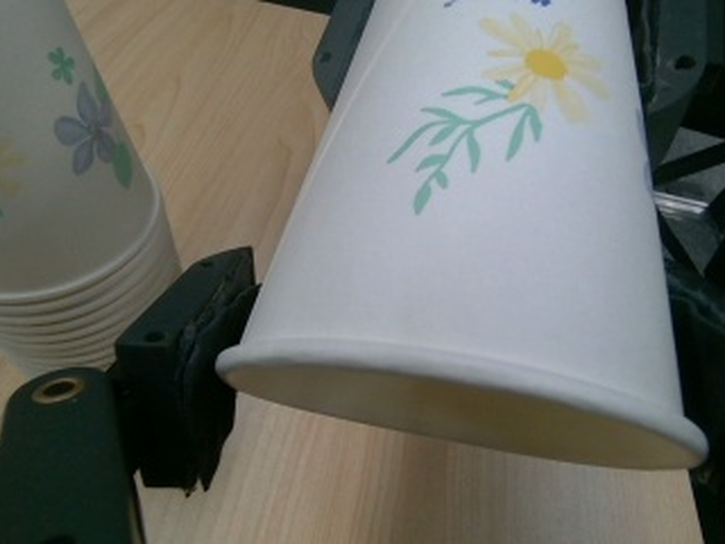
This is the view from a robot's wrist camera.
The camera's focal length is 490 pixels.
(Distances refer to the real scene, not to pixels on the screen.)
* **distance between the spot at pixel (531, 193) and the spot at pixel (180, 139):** 33 centimeters.
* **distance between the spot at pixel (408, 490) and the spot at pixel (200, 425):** 16 centimeters.
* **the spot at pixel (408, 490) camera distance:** 21 centimeters.
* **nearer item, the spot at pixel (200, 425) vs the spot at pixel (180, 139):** The spot at pixel (200, 425).
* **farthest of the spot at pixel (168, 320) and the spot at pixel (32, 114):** The spot at pixel (32, 114).
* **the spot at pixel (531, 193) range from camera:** 6 centimeters.
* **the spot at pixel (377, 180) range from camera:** 6 centimeters.
